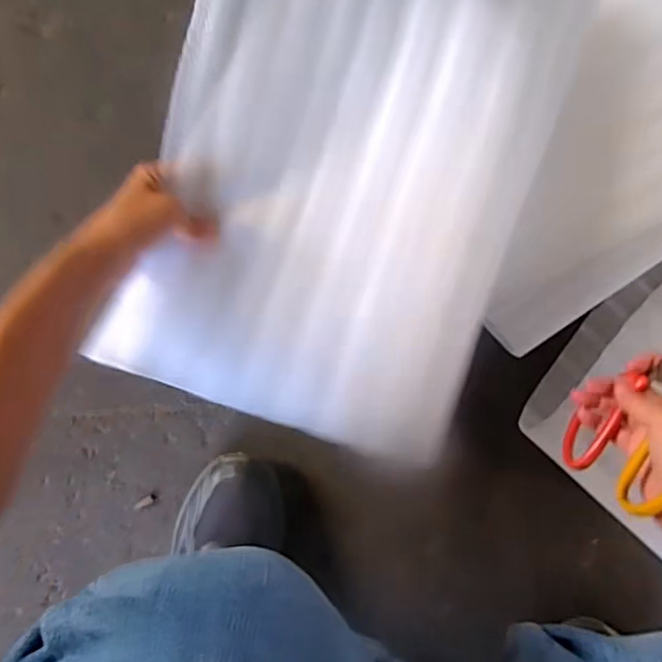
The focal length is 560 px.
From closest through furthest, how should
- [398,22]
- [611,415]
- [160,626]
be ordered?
1. [160,626]
2. [398,22]
3. [611,415]

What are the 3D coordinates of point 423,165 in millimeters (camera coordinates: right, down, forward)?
(69, -123, 399)

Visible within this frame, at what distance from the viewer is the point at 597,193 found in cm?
47.3

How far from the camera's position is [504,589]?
54.2 centimetres

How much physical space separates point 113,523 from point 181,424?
0.363ft

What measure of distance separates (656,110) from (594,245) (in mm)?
127

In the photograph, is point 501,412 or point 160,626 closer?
point 160,626

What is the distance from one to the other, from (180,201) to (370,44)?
0.18 m

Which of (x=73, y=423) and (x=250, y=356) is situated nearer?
(x=250, y=356)

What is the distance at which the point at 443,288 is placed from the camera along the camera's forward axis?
407mm

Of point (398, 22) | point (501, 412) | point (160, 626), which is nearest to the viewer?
point (160, 626)

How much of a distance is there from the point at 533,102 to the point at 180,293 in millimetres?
300

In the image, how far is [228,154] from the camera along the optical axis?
403mm

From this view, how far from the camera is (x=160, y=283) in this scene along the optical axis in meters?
0.42

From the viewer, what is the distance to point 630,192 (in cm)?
46.9

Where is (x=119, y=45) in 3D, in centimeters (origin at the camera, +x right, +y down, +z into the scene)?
(-22.0, -30.0, 57.2)

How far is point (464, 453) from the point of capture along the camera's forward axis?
0.53 m

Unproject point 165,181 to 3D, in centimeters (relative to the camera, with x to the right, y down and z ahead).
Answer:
(-11.6, -10.7, 39.4)

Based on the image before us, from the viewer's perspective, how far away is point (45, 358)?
0.34 metres

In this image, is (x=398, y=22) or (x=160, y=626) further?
(x=398, y=22)

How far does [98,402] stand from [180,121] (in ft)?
0.97

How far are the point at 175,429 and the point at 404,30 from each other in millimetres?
413

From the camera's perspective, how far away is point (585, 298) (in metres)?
0.50
